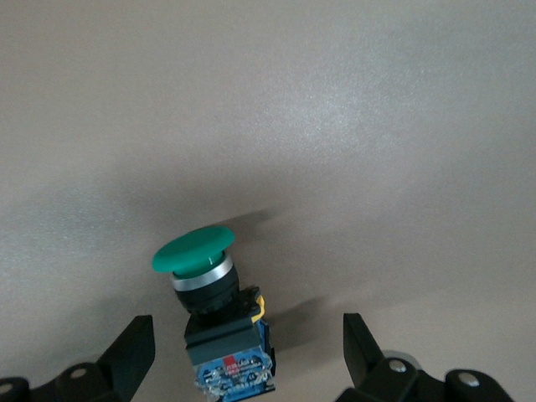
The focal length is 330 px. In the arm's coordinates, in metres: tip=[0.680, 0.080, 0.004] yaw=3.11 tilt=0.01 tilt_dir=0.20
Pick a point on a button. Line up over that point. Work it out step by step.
Button: pixel (213, 314)
Spot straight below the gripper: (248, 320)
Gap right in the image ≈ -0.014 m
Gap up in the image ≈ 0.010 m
Image right, in the arm's axes = (cos(yaw), sin(yaw)) = (cos(3.11), sin(3.11)) = (-1.000, 0.032)
Image up, in the arm's axes = (-sin(yaw), cos(yaw)) = (-0.032, -1.000)
Move = gap right · image right + gap up · image up = -0.014 · (-1.000, 0.032) + 0.010 · (-0.032, -1.000) = (0.014, -0.010) m
Goal = tip + move = (0.680, 0.080) + (0.014, -0.010) = (0.694, 0.070) m
Distance to move = √(0.014² + (-0.010)²) = 0.017 m
Already lined up (within 0.02 m)? 0.017 < 0.02, so yes
